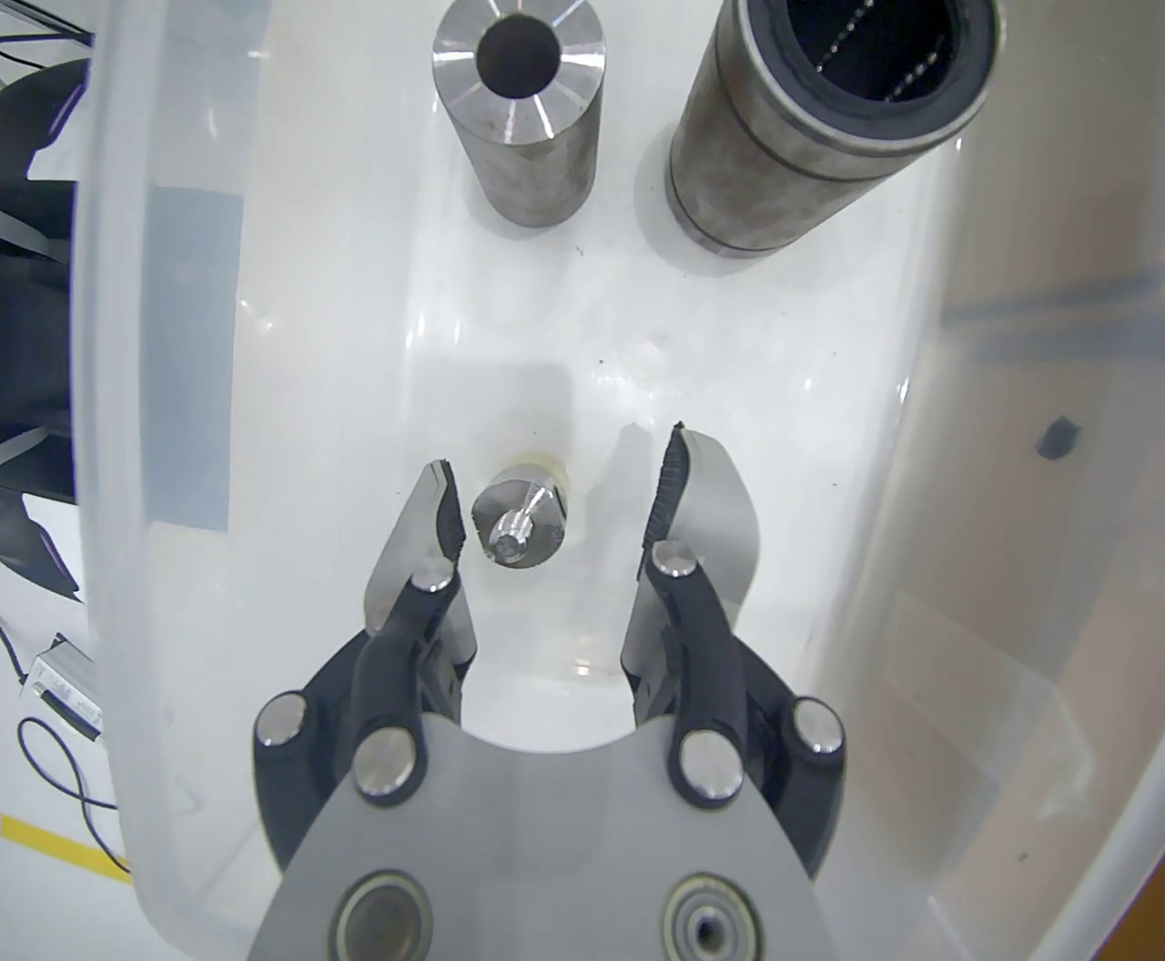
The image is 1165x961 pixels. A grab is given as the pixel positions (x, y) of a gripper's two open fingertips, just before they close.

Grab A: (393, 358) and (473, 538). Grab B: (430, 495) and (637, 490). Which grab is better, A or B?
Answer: B

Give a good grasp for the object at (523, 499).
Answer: [[462, 469], [599, 525]]

